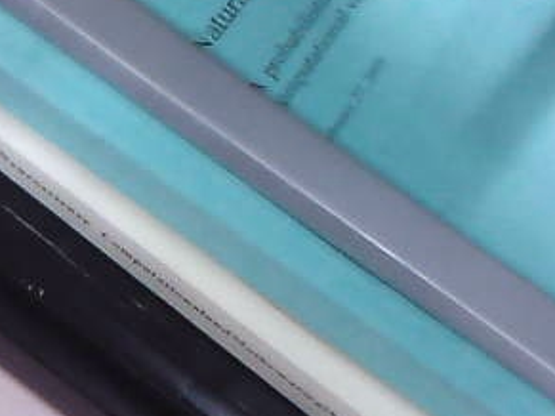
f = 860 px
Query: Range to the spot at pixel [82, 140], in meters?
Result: 0.217 m
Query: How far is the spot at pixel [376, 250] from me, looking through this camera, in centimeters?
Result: 21.1 cm
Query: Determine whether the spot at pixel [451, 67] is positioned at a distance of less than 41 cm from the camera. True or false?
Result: true
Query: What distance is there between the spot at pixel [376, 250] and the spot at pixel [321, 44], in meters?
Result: 0.059 m
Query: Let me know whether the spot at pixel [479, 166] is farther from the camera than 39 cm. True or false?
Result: false
